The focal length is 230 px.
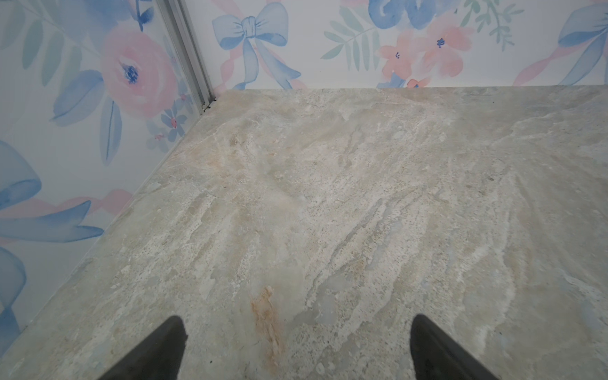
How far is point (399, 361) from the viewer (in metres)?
0.159

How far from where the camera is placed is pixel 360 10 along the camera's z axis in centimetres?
39.3

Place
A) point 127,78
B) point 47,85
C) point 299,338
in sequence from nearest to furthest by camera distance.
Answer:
point 299,338
point 47,85
point 127,78

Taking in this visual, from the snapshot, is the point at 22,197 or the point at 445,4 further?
the point at 445,4

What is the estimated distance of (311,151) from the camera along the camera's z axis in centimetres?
32.6

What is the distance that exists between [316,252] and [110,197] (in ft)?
1.020

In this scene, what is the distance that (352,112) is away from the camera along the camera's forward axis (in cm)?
38.5

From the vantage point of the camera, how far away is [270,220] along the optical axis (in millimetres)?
249

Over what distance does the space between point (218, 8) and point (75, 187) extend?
354 millimetres

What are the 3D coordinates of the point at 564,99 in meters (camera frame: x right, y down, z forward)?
(0.390, -0.127, 0.363)

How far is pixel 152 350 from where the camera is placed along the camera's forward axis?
72mm

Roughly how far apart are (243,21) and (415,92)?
330mm

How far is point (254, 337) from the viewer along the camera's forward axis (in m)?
0.174

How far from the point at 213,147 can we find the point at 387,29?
0.344 meters

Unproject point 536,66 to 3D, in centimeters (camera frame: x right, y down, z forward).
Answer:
(39.5, -19.5, 41.0)

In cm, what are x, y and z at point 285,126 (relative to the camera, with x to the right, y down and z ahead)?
(-3.0, -9.5, 37.3)

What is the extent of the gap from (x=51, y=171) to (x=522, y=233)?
0.487m

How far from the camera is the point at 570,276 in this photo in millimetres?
190

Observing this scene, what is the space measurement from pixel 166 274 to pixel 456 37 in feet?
1.725

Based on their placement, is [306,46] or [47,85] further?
[306,46]

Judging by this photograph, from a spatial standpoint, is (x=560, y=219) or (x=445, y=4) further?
(x=445, y=4)

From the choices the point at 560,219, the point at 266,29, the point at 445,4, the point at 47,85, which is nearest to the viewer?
the point at 560,219

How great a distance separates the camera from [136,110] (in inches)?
14.30
